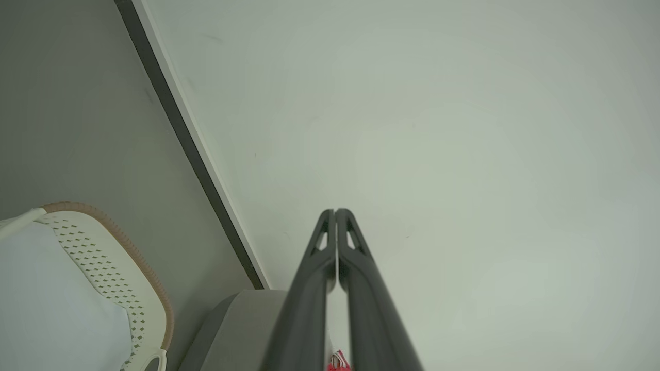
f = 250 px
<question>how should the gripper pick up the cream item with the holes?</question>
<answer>Pinch it gently by the rim and lift slowly, since its contents and weight aren't clear.</answer>
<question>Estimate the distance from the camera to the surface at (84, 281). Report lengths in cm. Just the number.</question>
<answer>38.7</answer>
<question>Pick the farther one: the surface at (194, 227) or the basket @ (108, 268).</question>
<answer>surface at (194, 227)</answer>
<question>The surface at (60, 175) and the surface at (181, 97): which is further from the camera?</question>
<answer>surface at (181, 97)</answer>
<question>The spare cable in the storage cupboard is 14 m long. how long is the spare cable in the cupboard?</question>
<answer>The spare cable is 14 m long.</answer>
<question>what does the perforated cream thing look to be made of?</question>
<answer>Probably molded plastic</answer>
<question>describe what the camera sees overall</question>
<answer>The gripper's two grey fingers point into the frame in front of a mostly blank, pale surface. A dark strip runs diagonally on the left, with a darker grey area beyond it. A cream perforated item with a tan rim is at lower left, next to a rounded grey object and a bit of something red and white at the bottom.</answer>
